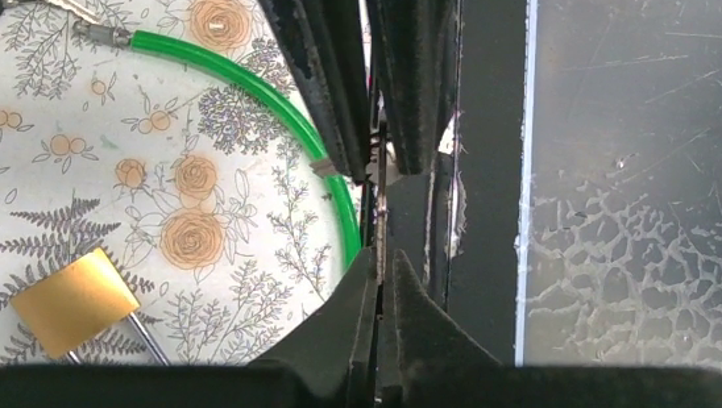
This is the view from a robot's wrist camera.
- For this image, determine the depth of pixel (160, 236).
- 374 millimeters.
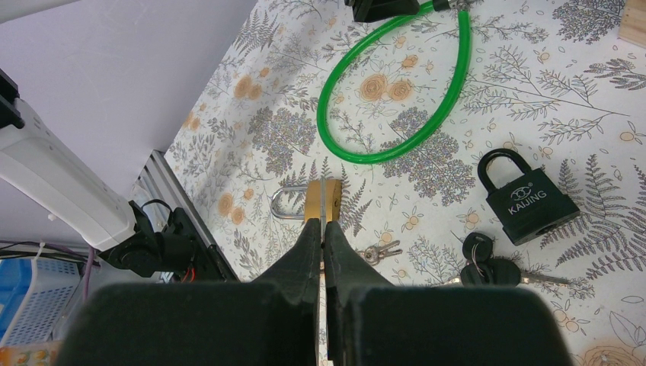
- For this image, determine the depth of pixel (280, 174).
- 493 millimeters.
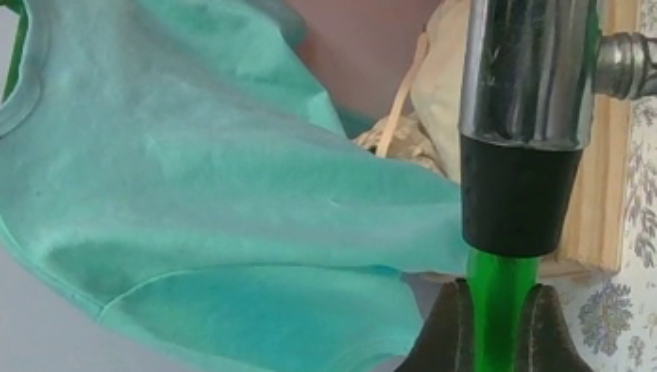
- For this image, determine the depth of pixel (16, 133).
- 516 millimeters.
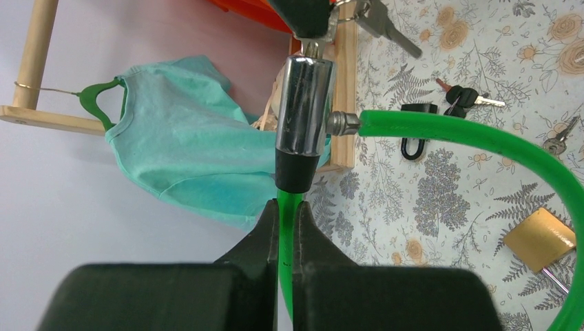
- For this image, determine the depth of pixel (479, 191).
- 384 millimeters.
